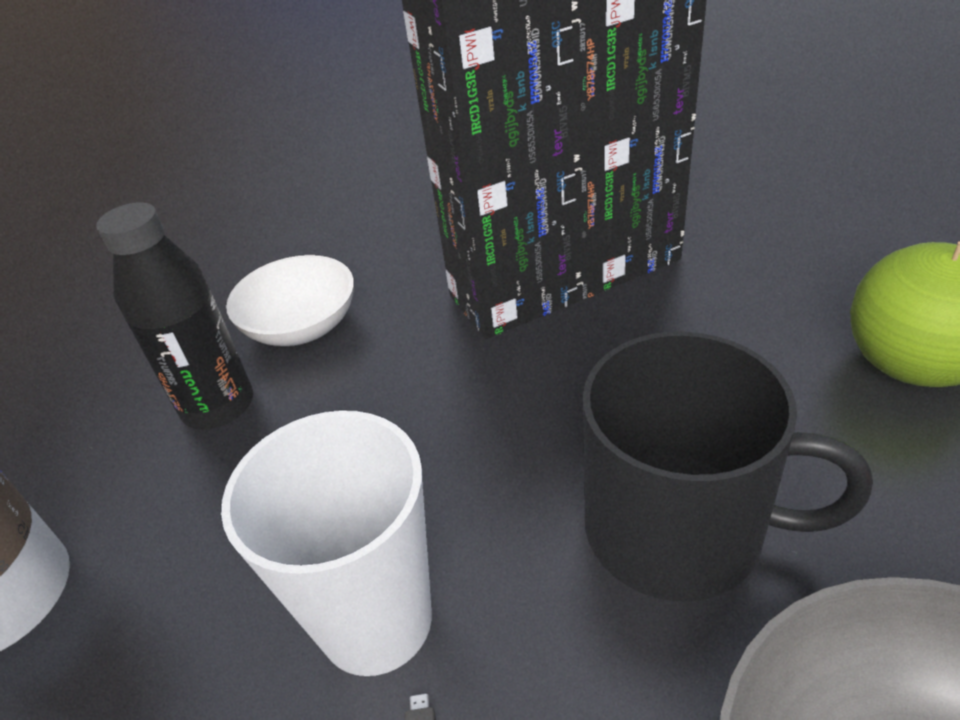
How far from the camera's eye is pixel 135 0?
1.20 m

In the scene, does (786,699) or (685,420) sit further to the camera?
(685,420)

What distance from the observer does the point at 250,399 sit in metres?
0.48

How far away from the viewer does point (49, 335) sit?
0.55 meters

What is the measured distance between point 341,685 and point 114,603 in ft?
0.44

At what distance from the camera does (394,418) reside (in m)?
0.45

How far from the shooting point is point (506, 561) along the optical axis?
373 millimetres

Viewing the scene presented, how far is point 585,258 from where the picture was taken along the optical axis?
496mm

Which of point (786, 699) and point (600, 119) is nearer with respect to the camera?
point (786, 699)

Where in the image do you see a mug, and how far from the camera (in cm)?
(696, 431), 38.8 cm

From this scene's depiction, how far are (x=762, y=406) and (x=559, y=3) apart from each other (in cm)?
22.6

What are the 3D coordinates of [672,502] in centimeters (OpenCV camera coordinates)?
(7.7, 5.7, 29.9)

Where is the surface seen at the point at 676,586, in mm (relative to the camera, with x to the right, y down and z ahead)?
(90, 103, 340)

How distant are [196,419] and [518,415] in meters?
0.20

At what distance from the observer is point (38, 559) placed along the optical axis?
370 millimetres

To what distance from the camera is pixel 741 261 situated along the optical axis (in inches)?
21.00

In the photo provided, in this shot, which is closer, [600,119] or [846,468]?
[846,468]

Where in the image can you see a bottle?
[174, 319]

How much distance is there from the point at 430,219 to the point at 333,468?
33.4cm
